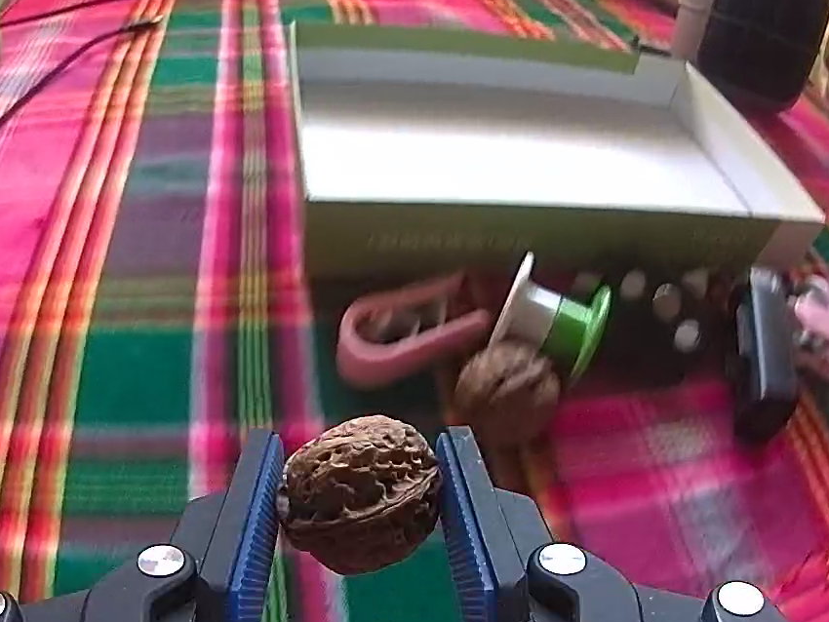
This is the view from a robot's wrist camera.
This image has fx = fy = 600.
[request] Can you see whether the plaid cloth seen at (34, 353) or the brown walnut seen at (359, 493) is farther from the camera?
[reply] The plaid cloth is farther.
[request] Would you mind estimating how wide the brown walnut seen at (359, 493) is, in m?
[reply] Just about 0.030 metres.
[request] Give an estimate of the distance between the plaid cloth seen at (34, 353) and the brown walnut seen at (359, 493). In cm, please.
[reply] Around 13.3 centimetres.
